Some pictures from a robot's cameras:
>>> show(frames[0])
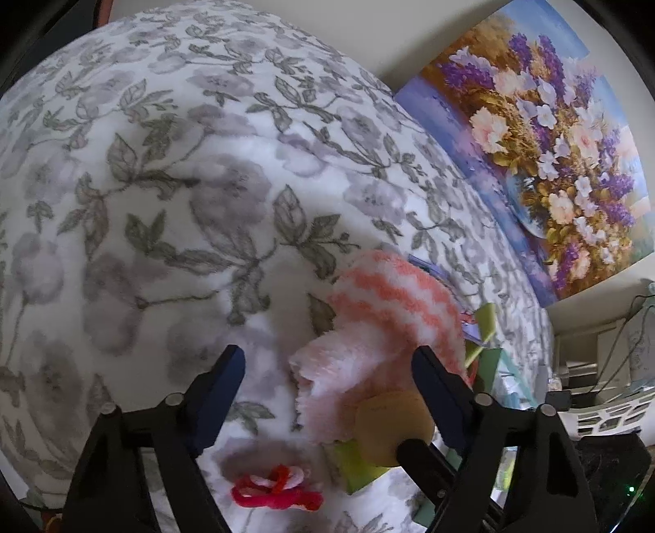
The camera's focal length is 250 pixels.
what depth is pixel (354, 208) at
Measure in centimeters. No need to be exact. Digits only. 22
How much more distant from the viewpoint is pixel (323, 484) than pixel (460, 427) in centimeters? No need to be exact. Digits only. 8
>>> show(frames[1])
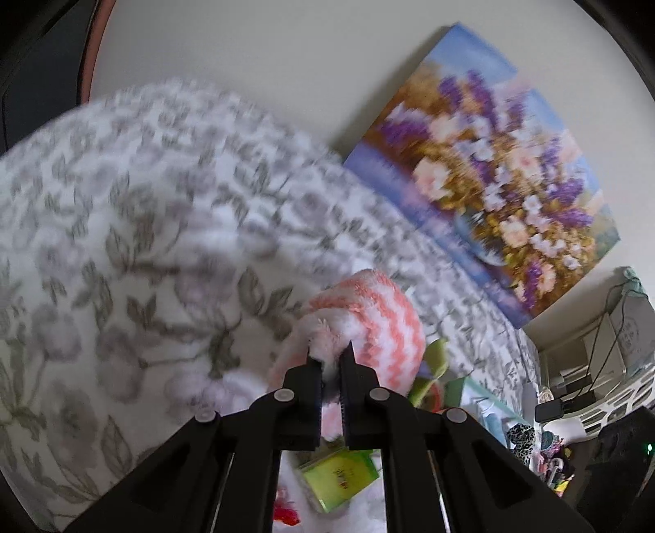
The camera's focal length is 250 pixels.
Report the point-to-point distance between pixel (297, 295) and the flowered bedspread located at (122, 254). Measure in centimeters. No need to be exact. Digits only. 19
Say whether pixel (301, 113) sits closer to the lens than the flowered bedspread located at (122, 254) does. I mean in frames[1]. no
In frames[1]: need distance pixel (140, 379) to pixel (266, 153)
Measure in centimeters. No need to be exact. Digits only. 36
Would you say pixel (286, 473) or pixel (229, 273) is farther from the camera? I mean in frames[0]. pixel (229, 273)
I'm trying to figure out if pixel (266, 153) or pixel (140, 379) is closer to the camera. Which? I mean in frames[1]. pixel (140, 379)
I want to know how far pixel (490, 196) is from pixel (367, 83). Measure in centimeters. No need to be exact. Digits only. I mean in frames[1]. 33
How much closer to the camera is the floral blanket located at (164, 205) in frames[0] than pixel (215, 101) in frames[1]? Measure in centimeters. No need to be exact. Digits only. 25
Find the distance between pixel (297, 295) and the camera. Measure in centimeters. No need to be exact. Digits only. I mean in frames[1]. 26
